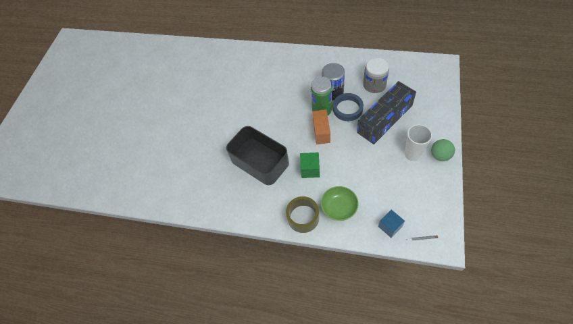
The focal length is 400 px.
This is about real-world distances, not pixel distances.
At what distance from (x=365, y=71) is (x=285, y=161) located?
0.407 metres

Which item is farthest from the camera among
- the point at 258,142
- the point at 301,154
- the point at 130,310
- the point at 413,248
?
the point at 130,310

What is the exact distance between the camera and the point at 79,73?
154.4 centimetres

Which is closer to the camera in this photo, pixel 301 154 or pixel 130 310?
pixel 301 154

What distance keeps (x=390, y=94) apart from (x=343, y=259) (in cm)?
99.2

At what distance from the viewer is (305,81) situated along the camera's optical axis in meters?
1.422

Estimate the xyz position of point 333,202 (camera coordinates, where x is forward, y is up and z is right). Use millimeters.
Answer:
(1179, -120, 138)

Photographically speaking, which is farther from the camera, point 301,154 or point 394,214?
point 301,154

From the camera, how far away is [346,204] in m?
1.172

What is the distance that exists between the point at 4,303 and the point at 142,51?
1.499 meters

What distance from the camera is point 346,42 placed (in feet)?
8.838

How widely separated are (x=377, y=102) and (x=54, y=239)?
1.888 m

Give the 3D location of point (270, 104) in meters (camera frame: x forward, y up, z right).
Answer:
(1.385, 0.199, -0.055)

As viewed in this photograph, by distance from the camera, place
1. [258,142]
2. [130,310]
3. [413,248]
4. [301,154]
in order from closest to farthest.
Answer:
[413,248]
[301,154]
[258,142]
[130,310]

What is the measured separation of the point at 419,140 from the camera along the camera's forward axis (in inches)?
47.48

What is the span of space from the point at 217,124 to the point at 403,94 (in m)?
0.614

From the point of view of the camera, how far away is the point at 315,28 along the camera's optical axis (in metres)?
2.790

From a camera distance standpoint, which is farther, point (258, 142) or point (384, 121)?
point (258, 142)

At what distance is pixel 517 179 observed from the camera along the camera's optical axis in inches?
82.75

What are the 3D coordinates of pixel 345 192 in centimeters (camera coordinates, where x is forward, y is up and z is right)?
(117.9, -8.8, 17.4)

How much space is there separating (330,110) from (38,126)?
1.036m

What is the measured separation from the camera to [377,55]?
1.451 meters

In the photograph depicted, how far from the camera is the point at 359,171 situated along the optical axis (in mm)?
1226
